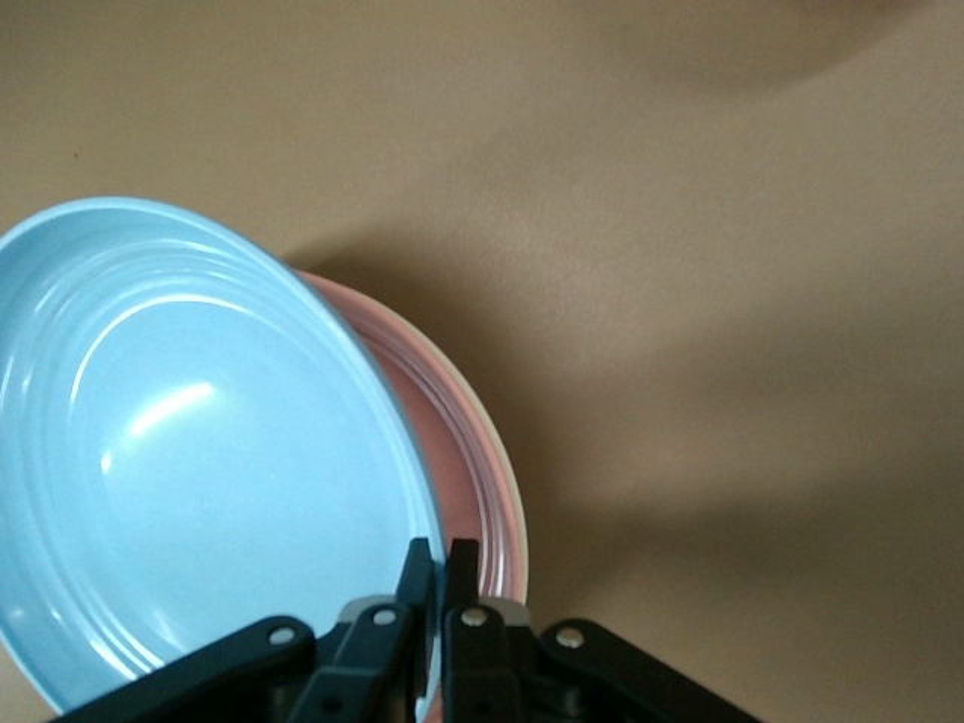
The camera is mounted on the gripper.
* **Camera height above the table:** 20.8 centimetres
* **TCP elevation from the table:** 6.1 centimetres
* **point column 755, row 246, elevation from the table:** 0.0 centimetres
